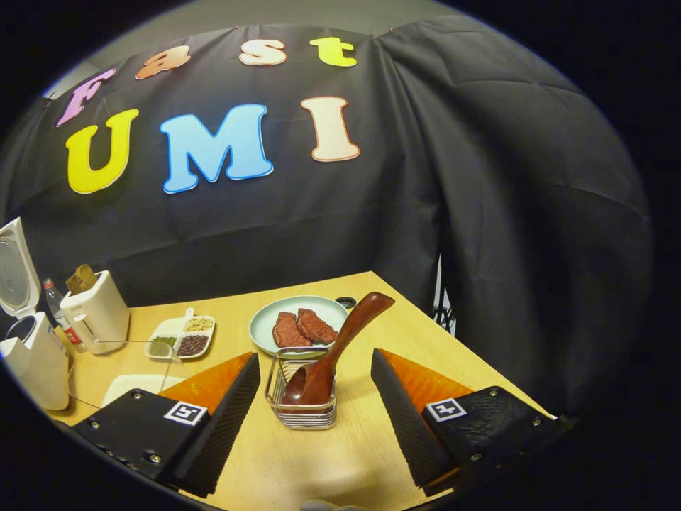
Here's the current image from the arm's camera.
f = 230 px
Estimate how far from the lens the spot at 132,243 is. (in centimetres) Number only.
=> 47.3
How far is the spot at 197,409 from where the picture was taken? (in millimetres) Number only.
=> 57
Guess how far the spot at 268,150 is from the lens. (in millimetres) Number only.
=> 599
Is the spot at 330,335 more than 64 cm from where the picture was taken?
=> Nope.
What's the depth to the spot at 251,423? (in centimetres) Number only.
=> 20.0
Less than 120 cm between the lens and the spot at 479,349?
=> Yep.
